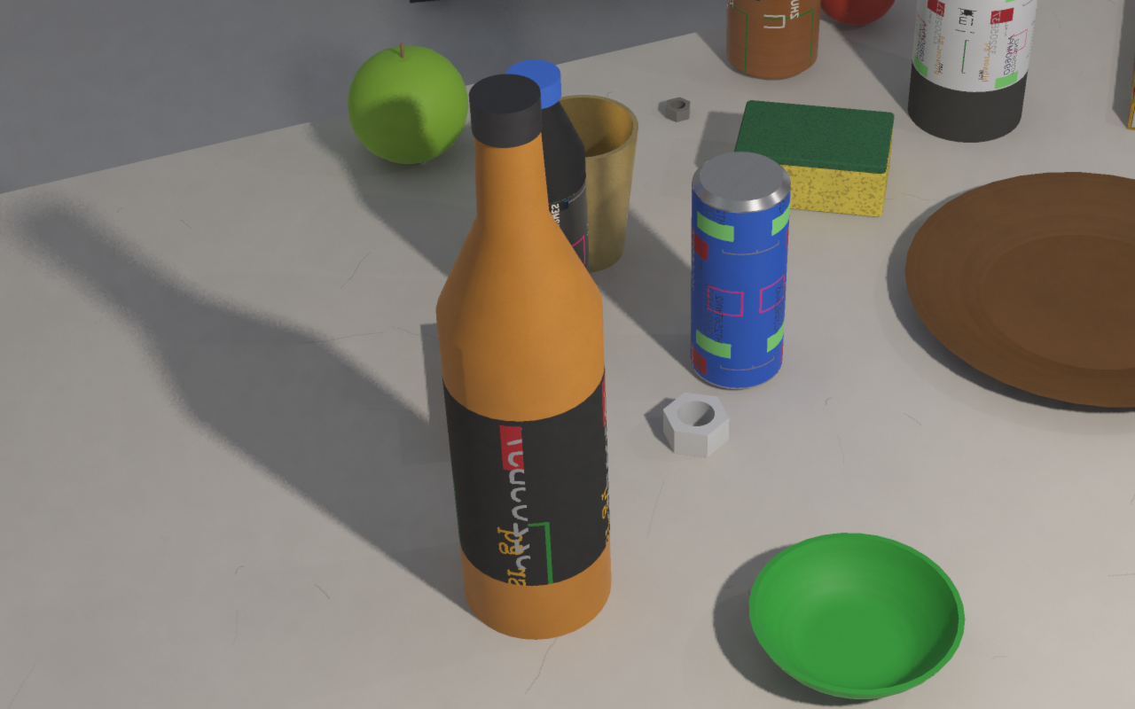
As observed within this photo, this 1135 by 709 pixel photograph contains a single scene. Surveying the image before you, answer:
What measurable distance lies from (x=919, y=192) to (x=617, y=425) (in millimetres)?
290

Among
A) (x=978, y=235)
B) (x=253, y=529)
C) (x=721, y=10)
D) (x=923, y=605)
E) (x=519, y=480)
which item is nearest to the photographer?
(x=519, y=480)

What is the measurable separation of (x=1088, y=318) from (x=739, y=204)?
252 millimetres

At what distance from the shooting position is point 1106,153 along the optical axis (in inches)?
50.19

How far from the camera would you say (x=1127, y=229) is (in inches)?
47.32

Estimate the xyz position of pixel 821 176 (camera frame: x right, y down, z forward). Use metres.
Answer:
(0.159, -0.111, 1.218)

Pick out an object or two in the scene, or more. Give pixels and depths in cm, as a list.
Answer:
- nut (677,109): 131.7 cm
- sponge (824,153): 121.7 cm

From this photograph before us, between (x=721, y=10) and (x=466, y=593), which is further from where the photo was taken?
(x=721, y=10)

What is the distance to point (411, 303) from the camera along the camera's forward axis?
118.4 cm

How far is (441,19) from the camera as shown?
10.476 feet

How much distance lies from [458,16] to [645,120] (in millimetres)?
1932

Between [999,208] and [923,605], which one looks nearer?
[923,605]

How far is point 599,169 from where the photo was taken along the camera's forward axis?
44.88 inches

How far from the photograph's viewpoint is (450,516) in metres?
1.046

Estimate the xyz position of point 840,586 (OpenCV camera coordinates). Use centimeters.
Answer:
(13.8, 11.8, 98.8)

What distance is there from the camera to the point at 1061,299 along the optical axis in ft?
3.801

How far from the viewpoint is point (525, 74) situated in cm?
106.2

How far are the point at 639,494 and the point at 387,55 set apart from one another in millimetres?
376
